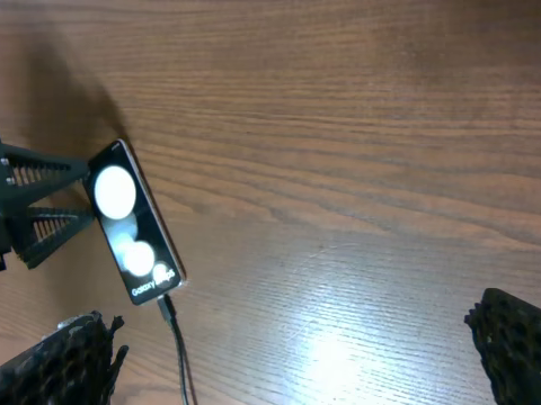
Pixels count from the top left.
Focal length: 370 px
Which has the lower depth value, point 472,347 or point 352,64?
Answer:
point 472,347
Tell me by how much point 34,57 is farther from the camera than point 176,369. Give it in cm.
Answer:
6.2 cm
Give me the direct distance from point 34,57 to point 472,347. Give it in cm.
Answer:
51.9 cm
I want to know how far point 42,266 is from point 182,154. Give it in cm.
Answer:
23.9 cm
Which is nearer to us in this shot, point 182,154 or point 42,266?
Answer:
point 182,154
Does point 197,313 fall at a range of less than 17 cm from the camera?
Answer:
no
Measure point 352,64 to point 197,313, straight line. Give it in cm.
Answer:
26.6 cm
